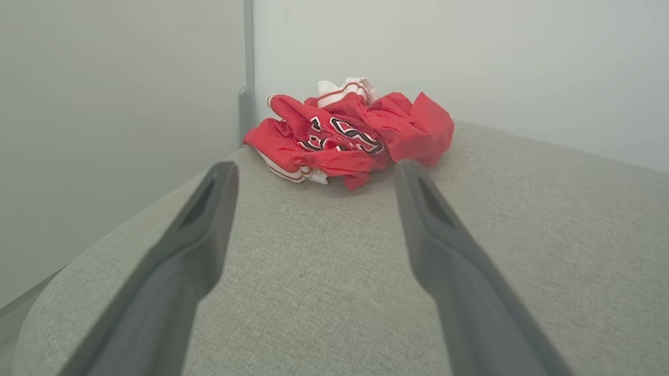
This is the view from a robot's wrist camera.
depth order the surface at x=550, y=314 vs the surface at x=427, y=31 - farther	the surface at x=427, y=31
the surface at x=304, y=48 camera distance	85.2 centimeters
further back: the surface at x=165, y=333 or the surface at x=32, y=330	the surface at x=32, y=330
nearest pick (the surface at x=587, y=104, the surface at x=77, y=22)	the surface at x=77, y=22
